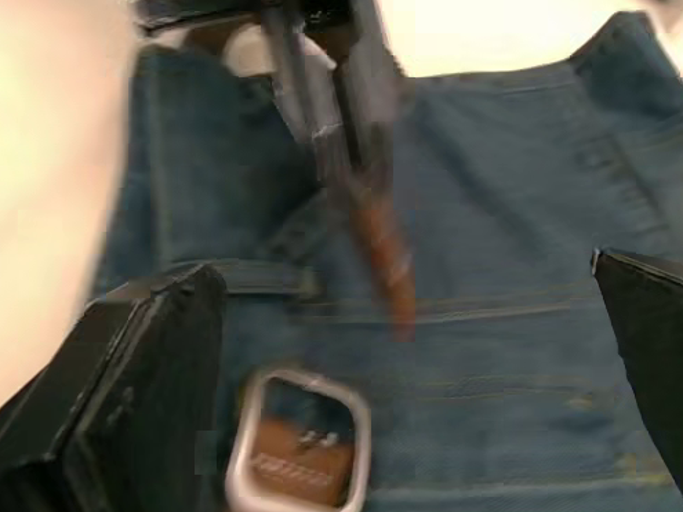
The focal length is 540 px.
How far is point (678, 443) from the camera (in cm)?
7.6
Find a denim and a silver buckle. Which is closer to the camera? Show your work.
Denim: at (516, 456), depth: about 19.2 cm
Silver buckle: at (258, 504), depth: about 13.9 cm
Depths: 13.9 < 19.2
Closer to the camera: silver buckle
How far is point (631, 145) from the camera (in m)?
0.31
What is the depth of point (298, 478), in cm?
14.9
